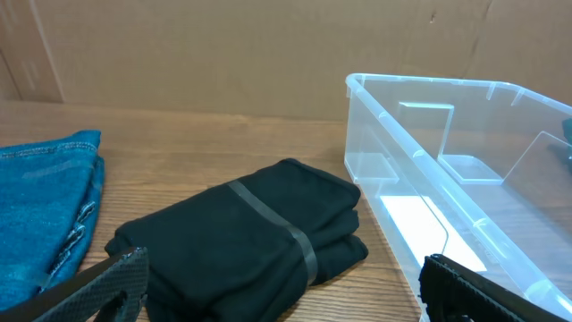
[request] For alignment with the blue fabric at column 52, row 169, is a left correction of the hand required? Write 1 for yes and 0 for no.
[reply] 1
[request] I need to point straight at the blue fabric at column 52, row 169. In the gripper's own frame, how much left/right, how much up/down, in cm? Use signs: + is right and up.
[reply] (-26.6, -7.9)
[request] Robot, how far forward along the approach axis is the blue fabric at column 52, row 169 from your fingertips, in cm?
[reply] 21.7
